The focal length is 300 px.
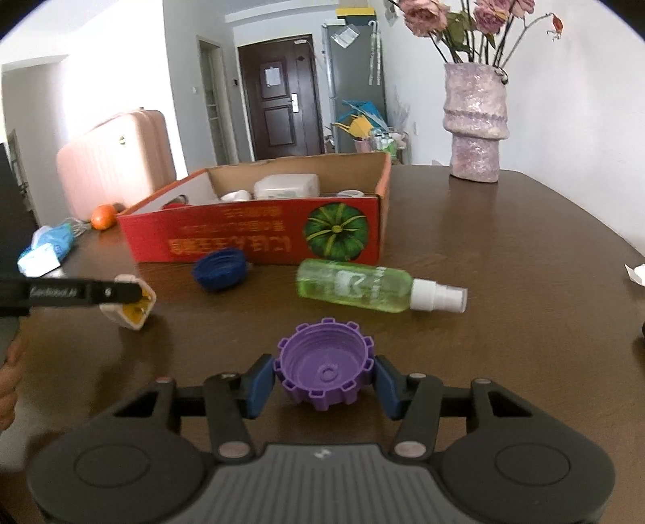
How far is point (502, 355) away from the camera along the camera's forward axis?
0.175 meters

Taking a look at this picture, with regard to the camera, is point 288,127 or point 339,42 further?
point 288,127

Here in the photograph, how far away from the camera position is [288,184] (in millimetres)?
418

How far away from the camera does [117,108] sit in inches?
80.16

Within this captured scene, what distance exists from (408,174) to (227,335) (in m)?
0.497

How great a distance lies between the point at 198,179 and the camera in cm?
46.5

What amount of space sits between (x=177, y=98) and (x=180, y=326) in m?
3.013

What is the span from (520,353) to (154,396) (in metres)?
0.212

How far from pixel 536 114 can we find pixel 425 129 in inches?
43.26

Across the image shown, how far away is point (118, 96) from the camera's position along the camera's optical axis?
77.16 inches

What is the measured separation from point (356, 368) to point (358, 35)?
3.193 meters

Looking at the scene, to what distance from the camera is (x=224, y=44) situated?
3.014m

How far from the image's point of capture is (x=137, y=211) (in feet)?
1.124

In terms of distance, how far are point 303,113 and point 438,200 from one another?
4.522 metres

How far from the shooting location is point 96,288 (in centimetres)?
15.8

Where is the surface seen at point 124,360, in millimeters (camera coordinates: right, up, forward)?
(-166, -57, 204)

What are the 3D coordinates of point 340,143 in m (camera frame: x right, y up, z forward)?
(0.162, 1.515, 2.817)

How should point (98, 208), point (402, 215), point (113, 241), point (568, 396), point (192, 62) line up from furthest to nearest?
point (192, 62) > point (98, 208) > point (113, 241) > point (402, 215) > point (568, 396)

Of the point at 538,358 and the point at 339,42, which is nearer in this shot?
the point at 538,358

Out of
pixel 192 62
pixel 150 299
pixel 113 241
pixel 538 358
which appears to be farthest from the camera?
pixel 192 62

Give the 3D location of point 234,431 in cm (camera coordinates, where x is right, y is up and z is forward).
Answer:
(-2.1, -3.3, 6.3)

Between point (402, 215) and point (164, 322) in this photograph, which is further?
point (402, 215)

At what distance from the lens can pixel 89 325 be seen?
247 millimetres
